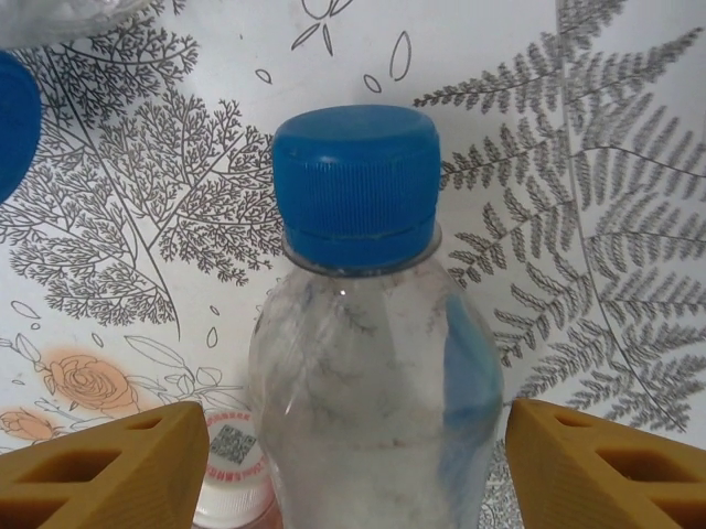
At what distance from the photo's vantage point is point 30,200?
11.3cm

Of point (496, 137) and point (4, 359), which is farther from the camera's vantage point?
point (4, 359)

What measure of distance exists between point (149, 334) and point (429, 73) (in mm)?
112

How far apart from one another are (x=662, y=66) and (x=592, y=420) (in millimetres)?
78

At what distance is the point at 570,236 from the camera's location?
0.388 ft

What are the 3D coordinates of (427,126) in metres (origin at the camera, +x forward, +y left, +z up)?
(0.074, -0.013, 0.024)

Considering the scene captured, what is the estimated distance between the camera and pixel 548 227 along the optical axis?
11.7cm

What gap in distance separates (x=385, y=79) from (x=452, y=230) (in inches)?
1.69

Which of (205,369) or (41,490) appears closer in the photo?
(41,490)

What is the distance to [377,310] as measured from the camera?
3.12 inches

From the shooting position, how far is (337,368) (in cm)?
8.0

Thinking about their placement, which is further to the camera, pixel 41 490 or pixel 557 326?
pixel 557 326

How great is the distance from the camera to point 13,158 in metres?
0.084

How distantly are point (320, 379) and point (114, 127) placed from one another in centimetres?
7.8

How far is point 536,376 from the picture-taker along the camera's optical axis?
0.481 ft

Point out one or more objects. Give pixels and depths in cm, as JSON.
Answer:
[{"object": "blue-capped bottle", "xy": [370, 332], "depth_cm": 7.9}]

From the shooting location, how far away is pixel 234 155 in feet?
0.350

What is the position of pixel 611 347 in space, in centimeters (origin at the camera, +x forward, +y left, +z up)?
(14.0, -8.3, -2.7)
